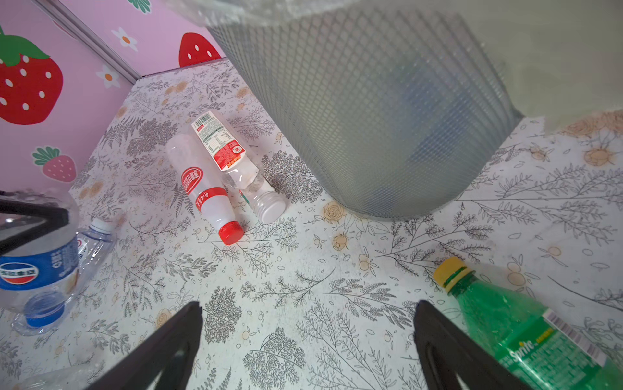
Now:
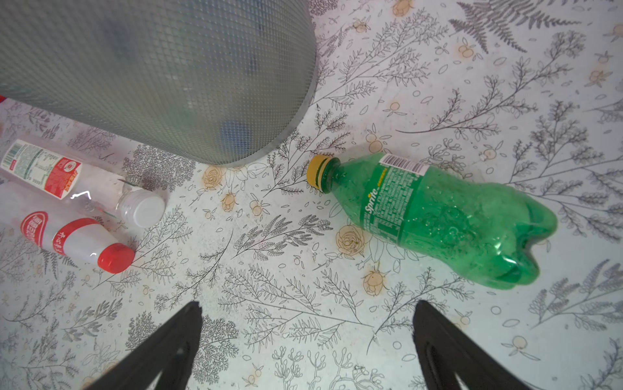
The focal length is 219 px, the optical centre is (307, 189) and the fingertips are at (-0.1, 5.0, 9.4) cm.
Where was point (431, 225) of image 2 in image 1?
out of view
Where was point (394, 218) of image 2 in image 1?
[547, 387]
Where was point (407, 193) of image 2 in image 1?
[576, 374]
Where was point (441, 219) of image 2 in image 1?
out of view
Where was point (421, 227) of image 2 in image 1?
out of view
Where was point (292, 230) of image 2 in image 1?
[393, 305]
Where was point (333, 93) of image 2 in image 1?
[484, 202]
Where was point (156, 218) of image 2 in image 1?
[273, 219]
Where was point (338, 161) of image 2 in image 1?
[474, 274]
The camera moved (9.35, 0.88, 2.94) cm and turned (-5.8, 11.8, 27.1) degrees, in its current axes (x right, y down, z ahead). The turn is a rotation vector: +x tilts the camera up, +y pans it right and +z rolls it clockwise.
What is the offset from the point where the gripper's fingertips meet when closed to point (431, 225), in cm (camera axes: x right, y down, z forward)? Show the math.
Match in image 1: out of view, so can't triangulate
Depth ≈ 13.8 cm
Right of the camera ≈ 7.8 cm
Down from the camera ≈ 2.1 cm
Offset = (right, down, depth) - fingertips = (7.8, 2.1, 13.8) - (-0.1, 5.0, 9.4) = (7.9, -2.9, 4.4) cm
If I closed now, would that point be between the fingertips? no
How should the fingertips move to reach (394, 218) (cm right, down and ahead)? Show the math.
Match in image 1: (547, 387)
Lens distortion: small
Without the rotation = (547, 387) rotated by (5.8, -11.8, -27.1) degrees = (499, 231)
Shift in x = 499 - 394 = 105 px
Pixels from centre = 499 - 307 = 192 px
Depth = (focal length * move right - pixels from centre * move ahead) / shift = (219 * 9.35 - 192 * 2.94) / 105 = (2047.65 - 564.48) / 105 = 1483.17 / 105 = 14.1 cm
Right of the camera ≈ 5.6 cm
Down from the camera ≈ 1.7 cm
Offset = (right, down, depth) - fingertips = (5.6, 1.7, 14.1) - (-0.1, 5.0, 9.4) = (5.7, -3.3, 4.7) cm
If I closed now, would that point be between the fingertips? no
